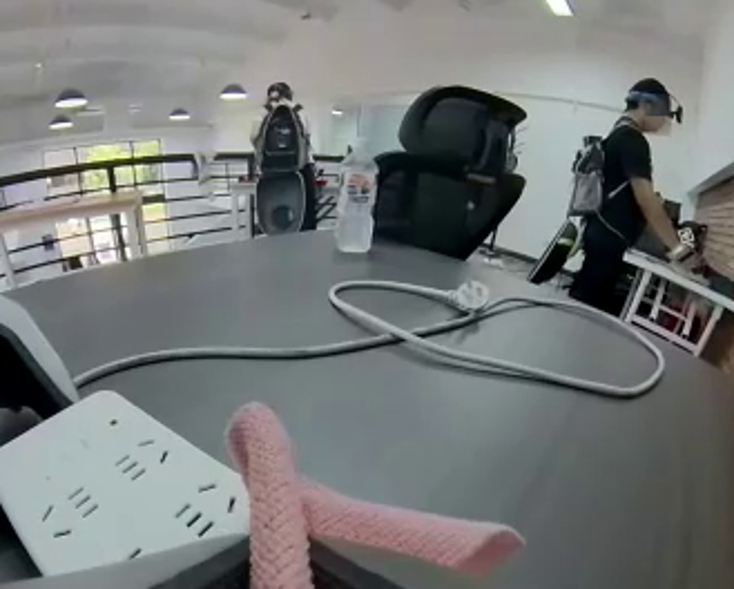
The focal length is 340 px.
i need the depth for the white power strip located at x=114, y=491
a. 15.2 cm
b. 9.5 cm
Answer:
b
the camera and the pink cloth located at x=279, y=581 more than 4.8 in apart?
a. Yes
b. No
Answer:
b
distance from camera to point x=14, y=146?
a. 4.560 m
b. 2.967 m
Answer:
b
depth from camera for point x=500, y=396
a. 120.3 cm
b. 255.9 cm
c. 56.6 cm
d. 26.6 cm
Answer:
d
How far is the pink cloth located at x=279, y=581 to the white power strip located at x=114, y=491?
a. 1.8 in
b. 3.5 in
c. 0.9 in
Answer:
b
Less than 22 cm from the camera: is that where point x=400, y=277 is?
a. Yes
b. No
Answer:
b
